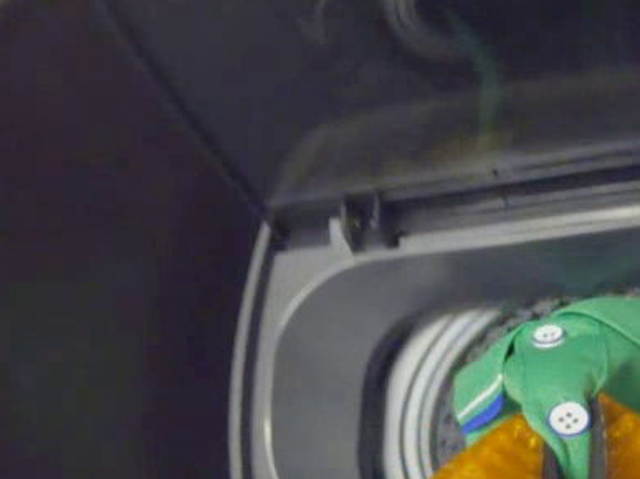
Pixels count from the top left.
[request] Give me the range from the camera to the spot at (381, 311). Round it.
[reply] 29 cm
[request] the spot at (412, 313) further from lens than the spot at (422, 85)
[reply] Yes
[request] Find how much deeper the spot at (161, 192) is than the spot at (637, 208) in this image. Round it.
[reply] 15 cm
[request] The spot at (396, 136) is less than 30 cm from camera, true?
[reply] Yes
[request] Report the point-to-point distance between the spot at (381, 311) and the spot at (637, 208). Round it.
[reply] 15 cm
[request] So how far away from us is the spot at (563, 40) in this picture? Round it.
[reply] 18 cm
[request] In the actual world, the spot at (563, 40) is how far from the spot at (161, 192)? Round it.
[reply] 27 cm
